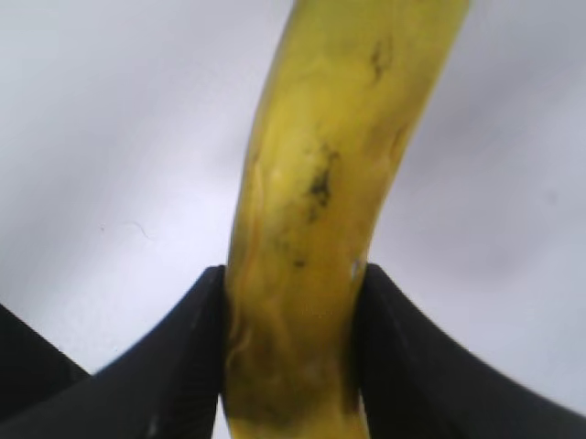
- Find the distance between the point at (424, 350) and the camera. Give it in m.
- 0.078 meters
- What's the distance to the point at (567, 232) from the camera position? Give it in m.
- 0.215 meters
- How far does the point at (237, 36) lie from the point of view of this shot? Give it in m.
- 0.198 meters
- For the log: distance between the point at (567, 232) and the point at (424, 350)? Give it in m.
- 0.174 meters
